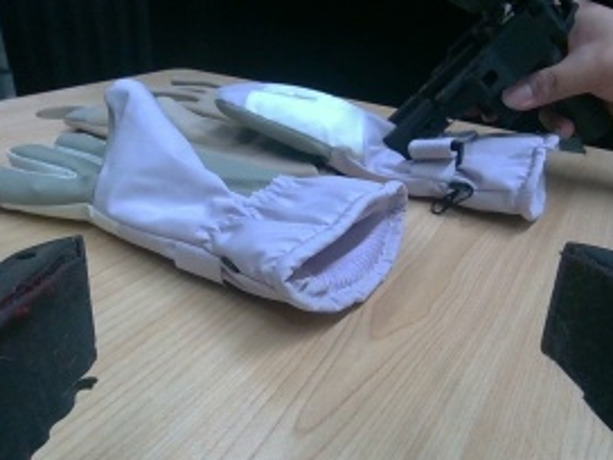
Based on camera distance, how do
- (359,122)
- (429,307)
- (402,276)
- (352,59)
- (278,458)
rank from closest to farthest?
(278,458), (429,307), (402,276), (359,122), (352,59)

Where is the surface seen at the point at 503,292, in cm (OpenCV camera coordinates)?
(9.5, 3.0, 24.4)

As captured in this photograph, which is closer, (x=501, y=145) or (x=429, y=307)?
(x=429, y=307)

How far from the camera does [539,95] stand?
1.048ft

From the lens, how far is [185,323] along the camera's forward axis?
0.202 m

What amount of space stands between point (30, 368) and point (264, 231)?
0.450 feet

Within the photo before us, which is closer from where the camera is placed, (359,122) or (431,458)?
(431,458)

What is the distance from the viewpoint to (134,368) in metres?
0.175

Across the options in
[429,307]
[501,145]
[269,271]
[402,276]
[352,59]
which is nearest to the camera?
[269,271]

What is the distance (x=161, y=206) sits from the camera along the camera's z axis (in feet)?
0.764

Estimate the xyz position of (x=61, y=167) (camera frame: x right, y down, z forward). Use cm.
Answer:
(-14.2, -3.6, 27.3)

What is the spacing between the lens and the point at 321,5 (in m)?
0.711

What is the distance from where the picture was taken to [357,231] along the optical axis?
0.736 feet

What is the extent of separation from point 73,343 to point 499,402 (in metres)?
0.153

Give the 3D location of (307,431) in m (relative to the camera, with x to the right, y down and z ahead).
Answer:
(0.000, 0.066, 0.158)

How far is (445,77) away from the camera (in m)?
0.353

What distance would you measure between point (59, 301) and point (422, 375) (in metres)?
0.146

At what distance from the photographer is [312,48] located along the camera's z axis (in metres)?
0.736

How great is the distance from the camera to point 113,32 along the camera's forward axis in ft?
4.296

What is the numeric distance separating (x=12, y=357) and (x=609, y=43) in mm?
355

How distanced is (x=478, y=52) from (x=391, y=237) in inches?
6.69

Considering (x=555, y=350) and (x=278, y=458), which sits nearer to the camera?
(x=555, y=350)

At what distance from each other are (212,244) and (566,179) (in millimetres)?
304
